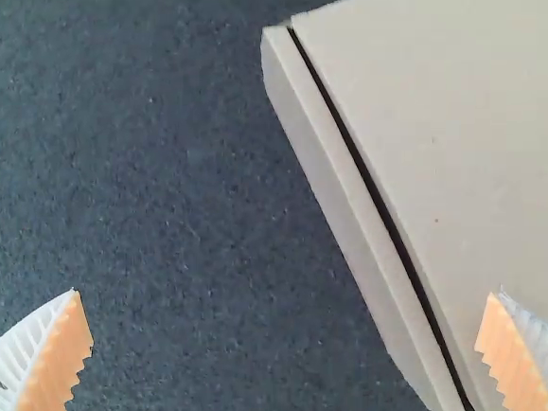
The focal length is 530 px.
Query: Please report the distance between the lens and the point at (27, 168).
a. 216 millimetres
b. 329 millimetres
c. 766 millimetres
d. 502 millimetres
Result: a
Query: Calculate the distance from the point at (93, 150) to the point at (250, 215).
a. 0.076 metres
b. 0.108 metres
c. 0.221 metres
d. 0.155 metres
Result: a
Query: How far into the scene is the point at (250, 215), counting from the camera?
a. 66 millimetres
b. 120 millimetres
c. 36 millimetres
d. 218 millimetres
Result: d
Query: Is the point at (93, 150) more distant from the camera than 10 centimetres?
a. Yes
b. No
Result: a
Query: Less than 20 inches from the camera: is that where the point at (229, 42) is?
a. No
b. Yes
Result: b
